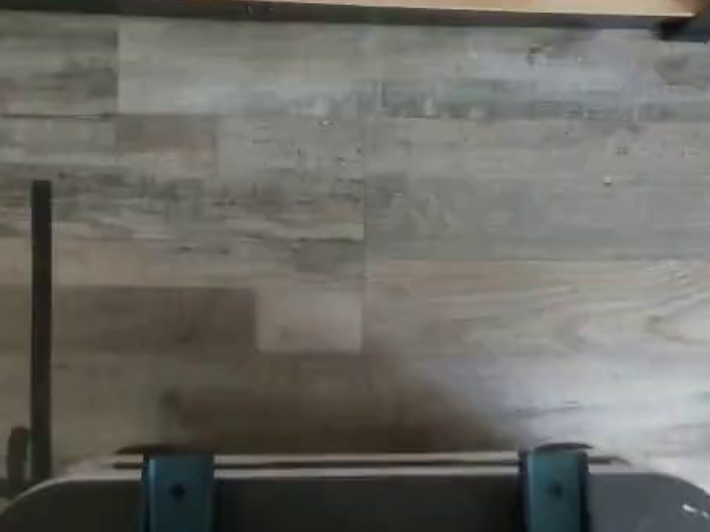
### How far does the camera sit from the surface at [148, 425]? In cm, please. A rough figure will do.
95 cm

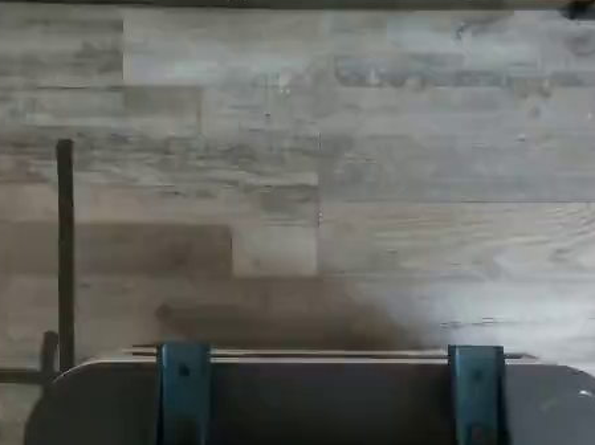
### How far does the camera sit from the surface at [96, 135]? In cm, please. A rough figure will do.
100 cm

